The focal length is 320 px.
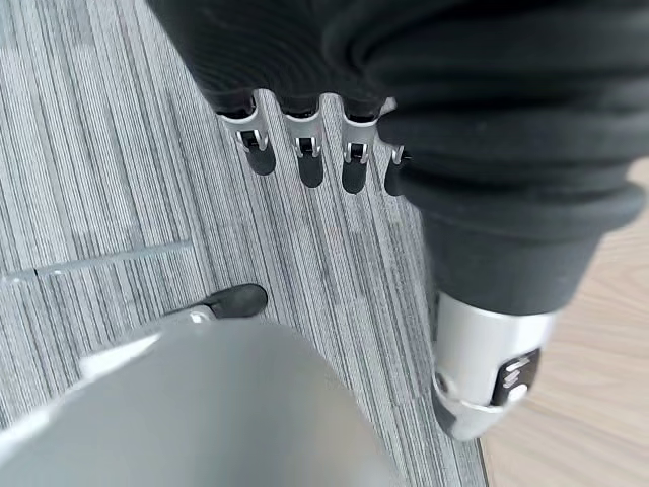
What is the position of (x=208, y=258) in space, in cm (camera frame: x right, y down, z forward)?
(-22.4, -0.5, 57.9)

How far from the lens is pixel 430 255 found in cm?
6.4

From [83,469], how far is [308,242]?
53.4 centimetres

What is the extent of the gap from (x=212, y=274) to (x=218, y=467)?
1.622 feet

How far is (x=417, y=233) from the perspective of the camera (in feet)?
2.36

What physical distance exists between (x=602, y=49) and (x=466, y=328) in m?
0.05

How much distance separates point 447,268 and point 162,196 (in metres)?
0.60

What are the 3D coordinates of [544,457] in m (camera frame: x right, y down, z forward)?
(0.371, 0.344, 0.562)

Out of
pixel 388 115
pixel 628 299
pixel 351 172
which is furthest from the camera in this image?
pixel 628 299

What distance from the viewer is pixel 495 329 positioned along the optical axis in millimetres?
61

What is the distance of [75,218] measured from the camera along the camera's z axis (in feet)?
1.70

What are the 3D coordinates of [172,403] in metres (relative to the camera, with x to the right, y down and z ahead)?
(-0.075, 0.067, 0.151)

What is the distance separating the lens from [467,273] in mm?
58

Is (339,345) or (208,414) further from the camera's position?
(339,345)

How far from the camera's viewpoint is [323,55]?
0.210 ft

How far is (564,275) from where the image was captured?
5.4 centimetres

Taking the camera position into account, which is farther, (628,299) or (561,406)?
(561,406)

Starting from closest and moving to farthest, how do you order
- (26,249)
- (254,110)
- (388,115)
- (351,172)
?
(388,115)
(254,110)
(351,172)
(26,249)

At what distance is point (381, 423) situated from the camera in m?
0.67

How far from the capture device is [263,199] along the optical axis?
615mm

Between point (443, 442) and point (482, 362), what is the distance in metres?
0.78

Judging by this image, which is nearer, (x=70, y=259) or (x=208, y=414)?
(x=208, y=414)

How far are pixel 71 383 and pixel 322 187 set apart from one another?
54.3 cm
